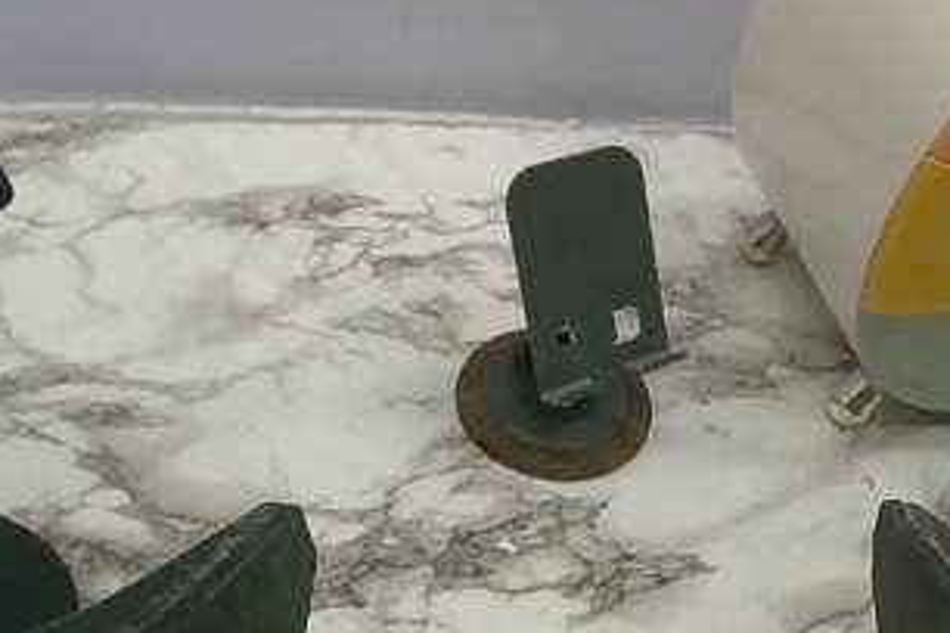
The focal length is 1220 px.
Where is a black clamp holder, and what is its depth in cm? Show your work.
Pixel: (551, 395)
Opposite edges: (541, 477), (627, 150)
Size in the image = √((627 − 541)² + (477 − 150)²) = 338 px
Real size ≈ 15.2 cm
Depth = focal length × real size / size in the image = 1220 × 15.2 / 338 = 54.9 cm
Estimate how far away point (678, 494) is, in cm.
56.4
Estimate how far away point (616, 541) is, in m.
0.54
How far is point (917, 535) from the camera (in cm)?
13.0
